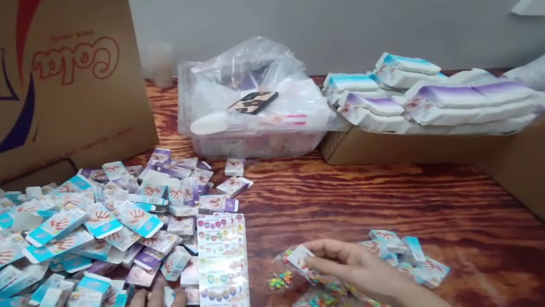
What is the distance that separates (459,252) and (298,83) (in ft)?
1.914

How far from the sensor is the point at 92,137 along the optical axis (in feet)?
1.673

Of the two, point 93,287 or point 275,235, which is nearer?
point 93,287

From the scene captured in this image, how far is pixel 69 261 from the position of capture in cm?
32.5

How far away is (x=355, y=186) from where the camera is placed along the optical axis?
2.273ft

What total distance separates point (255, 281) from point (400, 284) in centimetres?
21.2

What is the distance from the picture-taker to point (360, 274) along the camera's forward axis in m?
0.328

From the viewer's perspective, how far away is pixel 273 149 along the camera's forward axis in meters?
0.694

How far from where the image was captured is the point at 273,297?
15.92 inches

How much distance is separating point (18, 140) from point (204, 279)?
0.418 meters

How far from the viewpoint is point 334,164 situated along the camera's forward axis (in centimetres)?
75.1

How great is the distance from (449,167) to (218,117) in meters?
0.626

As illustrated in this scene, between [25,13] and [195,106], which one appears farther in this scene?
[195,106]

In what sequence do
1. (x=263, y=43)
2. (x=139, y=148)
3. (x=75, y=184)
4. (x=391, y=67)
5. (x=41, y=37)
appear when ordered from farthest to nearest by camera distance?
1. (x=263, y=43)
2. (x=391, y=67)
3. (x=139, y=148)
4. (x=75, y=184)
5. (x=41, y=37)

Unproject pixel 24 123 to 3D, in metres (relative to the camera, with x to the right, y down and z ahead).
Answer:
(-0.388, -0.068, 0.391)

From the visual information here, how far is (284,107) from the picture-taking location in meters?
0.685

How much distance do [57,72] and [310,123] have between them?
18.94 inches

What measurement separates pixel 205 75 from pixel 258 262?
622mm

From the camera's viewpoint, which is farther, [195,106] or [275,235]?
[195,106]

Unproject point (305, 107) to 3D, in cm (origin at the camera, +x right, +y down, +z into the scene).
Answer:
(6.2, -12.5, 66.0)

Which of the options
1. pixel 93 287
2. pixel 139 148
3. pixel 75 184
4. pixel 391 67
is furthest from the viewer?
pixel 391 67

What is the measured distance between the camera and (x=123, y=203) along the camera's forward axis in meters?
0.395

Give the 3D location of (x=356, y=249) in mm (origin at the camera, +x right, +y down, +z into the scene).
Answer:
(103, 158, 356)
